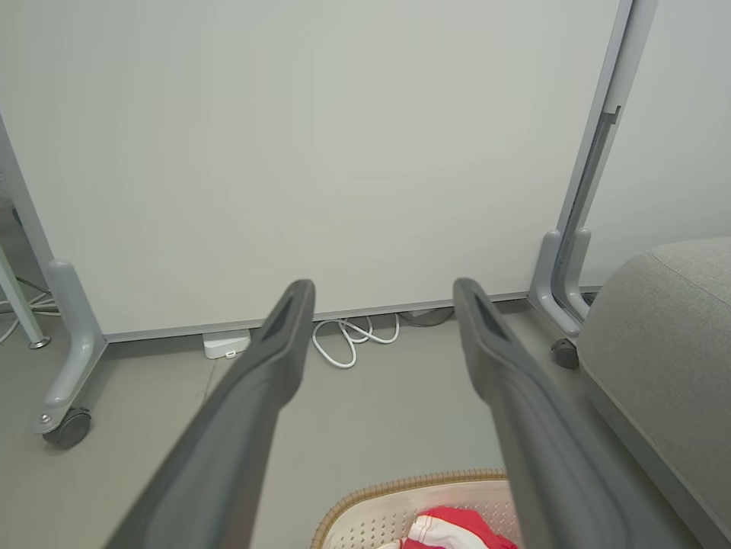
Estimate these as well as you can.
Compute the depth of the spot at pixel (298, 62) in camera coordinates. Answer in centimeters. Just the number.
55.9
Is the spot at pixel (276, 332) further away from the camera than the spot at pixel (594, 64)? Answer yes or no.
No
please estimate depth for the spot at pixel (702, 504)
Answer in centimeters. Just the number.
40.5
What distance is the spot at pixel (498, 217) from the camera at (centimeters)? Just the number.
75.4
